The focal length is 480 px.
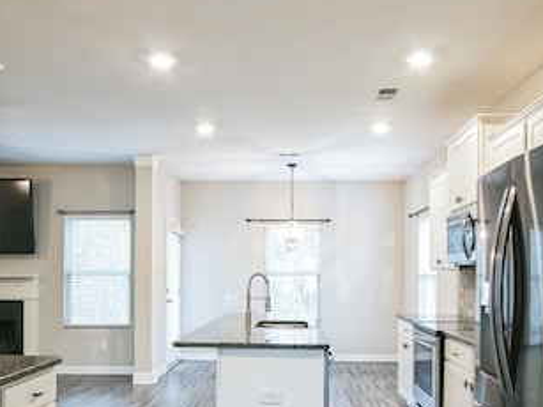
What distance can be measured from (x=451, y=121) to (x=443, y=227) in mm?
1053

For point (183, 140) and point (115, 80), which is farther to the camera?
point (183, 140)

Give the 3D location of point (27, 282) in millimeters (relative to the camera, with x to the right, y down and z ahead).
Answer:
(-3133, 1065, 6368)

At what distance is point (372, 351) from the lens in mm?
7028

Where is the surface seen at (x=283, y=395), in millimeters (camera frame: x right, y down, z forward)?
(78, 1141, 2693)

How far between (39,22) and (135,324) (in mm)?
3829

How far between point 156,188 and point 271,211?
1.92 meters

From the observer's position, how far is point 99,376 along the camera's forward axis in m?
6.32

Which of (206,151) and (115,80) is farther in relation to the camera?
(206,151)

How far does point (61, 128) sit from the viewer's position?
5.13m

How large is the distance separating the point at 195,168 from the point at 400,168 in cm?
285

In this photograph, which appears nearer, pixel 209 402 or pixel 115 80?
pixel 115 80

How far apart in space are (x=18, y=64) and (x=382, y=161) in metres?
4.19

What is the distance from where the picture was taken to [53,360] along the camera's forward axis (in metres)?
2.24

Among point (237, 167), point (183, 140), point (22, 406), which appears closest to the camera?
point (22, 406)

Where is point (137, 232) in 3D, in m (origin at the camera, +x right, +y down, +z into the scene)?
(-1.61, 0.40, 5.97)

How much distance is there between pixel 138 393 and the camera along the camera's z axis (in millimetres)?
5330

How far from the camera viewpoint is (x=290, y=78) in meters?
3.71

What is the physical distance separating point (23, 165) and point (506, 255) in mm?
6530

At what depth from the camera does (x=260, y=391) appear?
2707 mm

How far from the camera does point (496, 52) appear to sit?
3.20 m

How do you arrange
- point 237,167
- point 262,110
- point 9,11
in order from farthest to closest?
1. point 237,167
2. point 262,110
3. point 9,11

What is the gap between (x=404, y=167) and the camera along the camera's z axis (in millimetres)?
6544
